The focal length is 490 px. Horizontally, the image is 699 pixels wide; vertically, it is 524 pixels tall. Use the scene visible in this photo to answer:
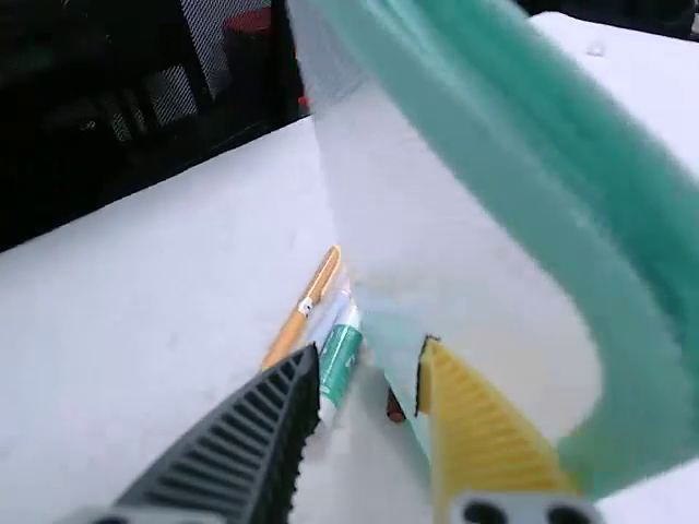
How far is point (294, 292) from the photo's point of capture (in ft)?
1.132

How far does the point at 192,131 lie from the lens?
0.638 meters

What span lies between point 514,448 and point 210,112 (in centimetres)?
62.6

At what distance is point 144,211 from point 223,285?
0.139 metres

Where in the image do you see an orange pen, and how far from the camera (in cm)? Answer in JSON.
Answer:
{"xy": [304, 311], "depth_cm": 32.4}

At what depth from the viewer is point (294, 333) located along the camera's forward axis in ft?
1.024

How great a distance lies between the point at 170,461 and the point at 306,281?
26.7 cm

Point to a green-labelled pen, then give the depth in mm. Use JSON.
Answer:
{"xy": [340, 361], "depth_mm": 277}

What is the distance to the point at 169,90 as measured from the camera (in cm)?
58.6

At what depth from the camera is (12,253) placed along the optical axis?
0.420m

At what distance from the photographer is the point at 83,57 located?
49.1 cm

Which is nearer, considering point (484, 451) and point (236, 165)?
point (484, 451)

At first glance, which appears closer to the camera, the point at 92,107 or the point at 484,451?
the point at 484,451

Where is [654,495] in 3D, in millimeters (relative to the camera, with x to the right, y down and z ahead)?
(135, 103, 218)

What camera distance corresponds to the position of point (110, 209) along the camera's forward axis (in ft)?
1.488

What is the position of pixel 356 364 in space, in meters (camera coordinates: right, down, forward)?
(0.004, 0.061, 0.292)

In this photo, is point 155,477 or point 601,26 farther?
point 601,26

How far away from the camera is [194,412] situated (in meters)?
0.284
